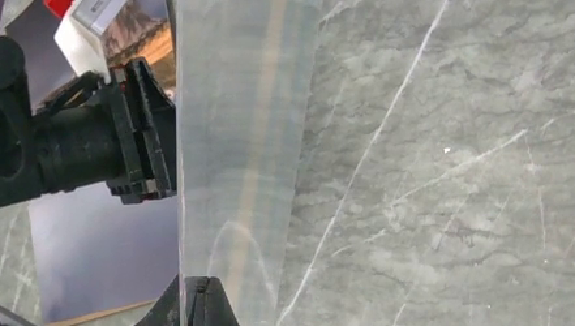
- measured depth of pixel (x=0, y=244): 0.72m
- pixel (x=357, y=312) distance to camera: 0.40m
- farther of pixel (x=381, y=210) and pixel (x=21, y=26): pixel (x=21, y=26)
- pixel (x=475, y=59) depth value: 0.37m
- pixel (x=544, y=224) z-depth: 0.34m
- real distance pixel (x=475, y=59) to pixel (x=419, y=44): 0.04m
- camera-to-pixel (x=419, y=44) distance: 0.39m
